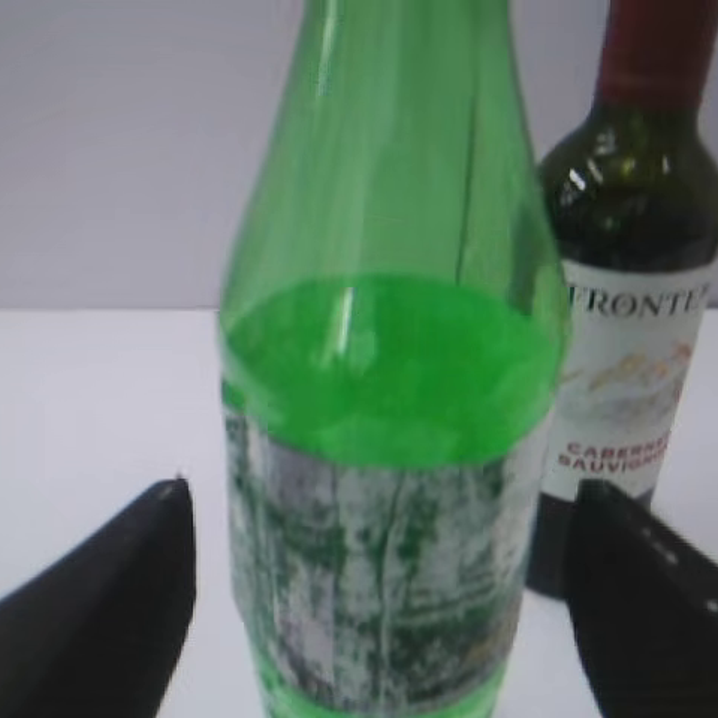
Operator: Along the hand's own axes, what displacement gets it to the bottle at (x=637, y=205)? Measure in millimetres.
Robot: Right 72 millimetres / up 35 millimetres / forward 103 millimetres
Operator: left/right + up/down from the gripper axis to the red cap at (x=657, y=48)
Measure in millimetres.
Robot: Right 74 millimetres / up 75 millimetres
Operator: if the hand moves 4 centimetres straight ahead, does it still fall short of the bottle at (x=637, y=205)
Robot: Yes
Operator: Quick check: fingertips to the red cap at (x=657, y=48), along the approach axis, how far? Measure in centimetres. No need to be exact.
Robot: Roughly 11 centimetres
